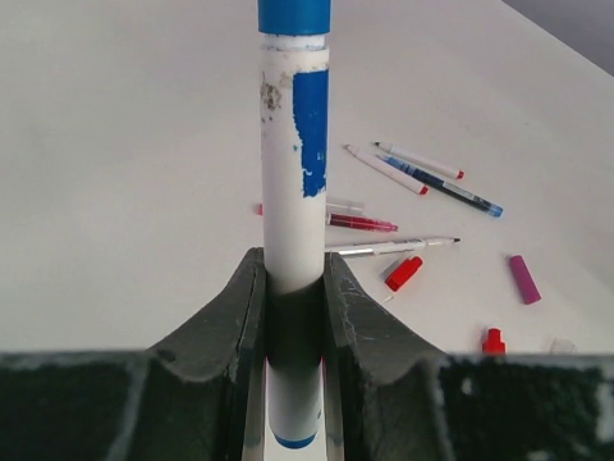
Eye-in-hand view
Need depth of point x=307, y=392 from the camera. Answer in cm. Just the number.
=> 13.0
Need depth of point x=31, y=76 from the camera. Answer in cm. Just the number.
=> 44.0
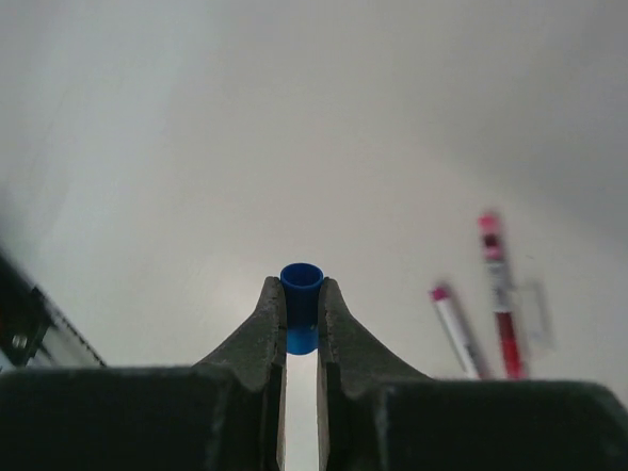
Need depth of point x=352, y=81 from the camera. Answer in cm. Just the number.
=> 29.9
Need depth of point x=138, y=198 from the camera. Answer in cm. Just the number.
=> 37.6
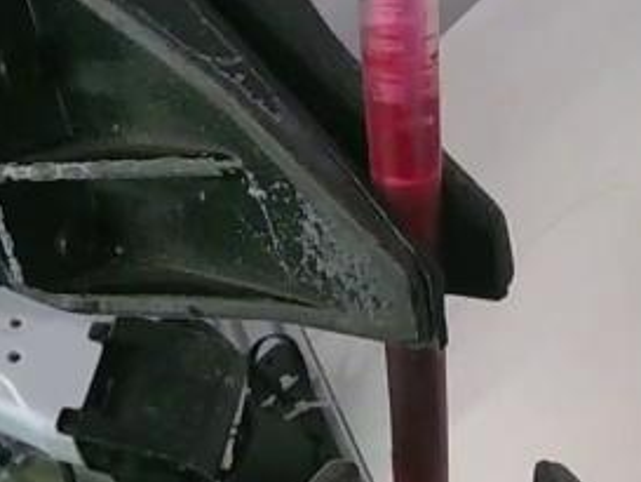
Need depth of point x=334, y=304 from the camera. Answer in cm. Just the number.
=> 13.1
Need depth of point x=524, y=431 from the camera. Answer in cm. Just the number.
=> 45.5
